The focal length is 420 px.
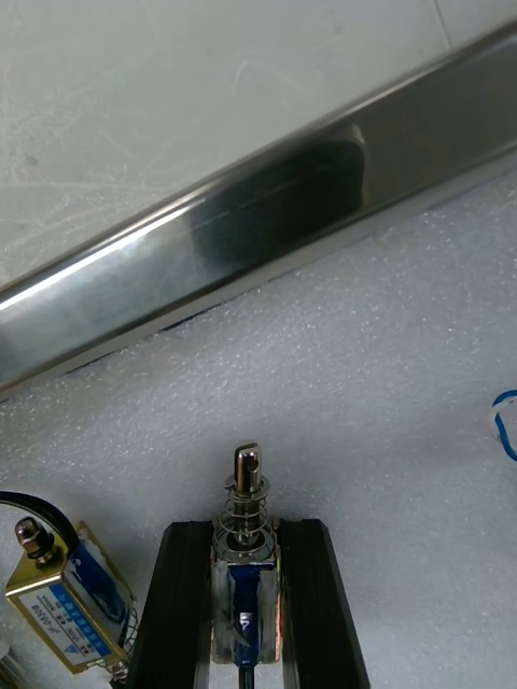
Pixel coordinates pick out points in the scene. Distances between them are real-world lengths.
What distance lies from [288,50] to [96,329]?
0.192ft

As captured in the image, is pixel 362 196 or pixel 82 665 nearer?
pixel 362 196

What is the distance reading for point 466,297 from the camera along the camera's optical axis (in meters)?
0.082

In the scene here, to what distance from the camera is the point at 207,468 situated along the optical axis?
97 mm

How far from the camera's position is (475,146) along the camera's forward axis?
6.5 centimetres

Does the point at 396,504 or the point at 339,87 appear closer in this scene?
the point at 339,87

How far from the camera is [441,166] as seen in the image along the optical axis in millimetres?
65

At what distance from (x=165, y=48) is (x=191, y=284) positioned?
0.041 metres

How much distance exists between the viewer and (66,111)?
76 mm

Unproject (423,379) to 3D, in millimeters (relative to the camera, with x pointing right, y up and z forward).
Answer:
(37, -9, 88)

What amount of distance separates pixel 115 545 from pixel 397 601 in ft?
0.241

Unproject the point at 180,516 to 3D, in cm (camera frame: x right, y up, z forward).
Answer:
(-1.6, -4.4, 10.2)

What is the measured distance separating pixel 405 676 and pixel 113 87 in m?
0.160

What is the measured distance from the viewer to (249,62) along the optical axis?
2.85 inches

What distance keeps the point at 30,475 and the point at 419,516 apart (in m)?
0.093

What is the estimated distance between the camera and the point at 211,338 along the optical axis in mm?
87

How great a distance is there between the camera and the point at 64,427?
0.095 metres

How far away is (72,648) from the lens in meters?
0.096

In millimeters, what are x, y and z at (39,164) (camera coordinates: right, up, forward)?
(-39, 32, 79)

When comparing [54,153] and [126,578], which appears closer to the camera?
[54,153]

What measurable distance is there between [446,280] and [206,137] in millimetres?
53
